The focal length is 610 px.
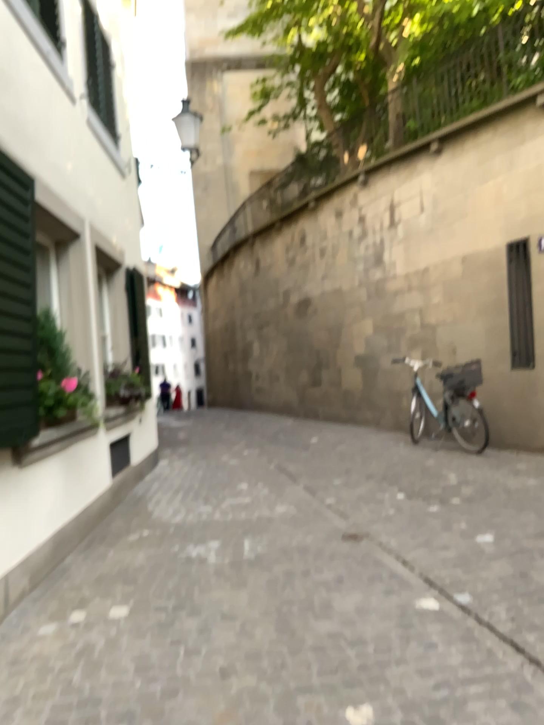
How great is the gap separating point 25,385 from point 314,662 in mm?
1918

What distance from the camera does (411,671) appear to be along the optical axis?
2410 mm

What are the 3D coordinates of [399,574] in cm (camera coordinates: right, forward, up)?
(72, 343, -123)

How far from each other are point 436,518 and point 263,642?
5.71 feet

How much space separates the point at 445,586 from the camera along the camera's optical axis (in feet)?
10.5

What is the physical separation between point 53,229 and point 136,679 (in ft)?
10.9

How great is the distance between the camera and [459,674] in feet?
7.85

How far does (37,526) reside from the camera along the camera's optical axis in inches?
137

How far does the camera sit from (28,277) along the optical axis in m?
3.15

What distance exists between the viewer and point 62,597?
10.5 feet

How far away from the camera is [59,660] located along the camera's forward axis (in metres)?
2.60

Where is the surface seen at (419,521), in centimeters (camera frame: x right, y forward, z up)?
(99, 410, -111)

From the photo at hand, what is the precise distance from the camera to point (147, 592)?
319 centimetres

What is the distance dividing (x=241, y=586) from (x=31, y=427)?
1.38 meters

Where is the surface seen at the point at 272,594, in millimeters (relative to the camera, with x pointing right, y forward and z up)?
(6, 3143, -1231)

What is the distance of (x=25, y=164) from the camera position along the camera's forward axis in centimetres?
340
